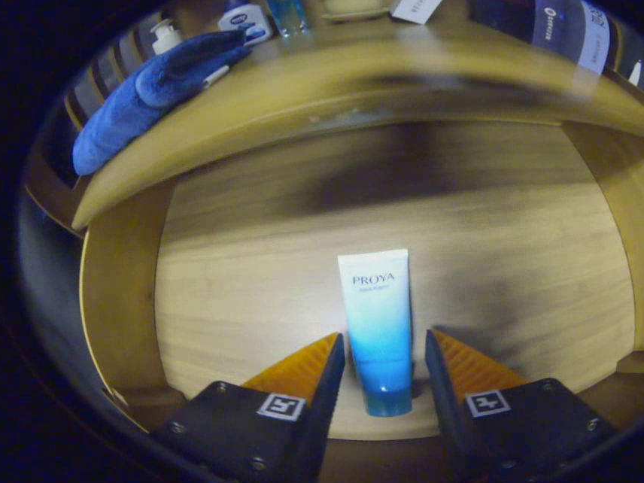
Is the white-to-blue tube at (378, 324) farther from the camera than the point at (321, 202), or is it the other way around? The point at (321, 202).
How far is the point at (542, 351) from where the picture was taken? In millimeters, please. 109 millimeters.
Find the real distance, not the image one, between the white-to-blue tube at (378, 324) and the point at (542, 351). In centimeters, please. 13.3 centimeters.
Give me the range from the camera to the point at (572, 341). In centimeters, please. 10.0 centimeters.
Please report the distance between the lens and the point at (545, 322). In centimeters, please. 11.7 centimeters.
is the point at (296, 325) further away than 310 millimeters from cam No.
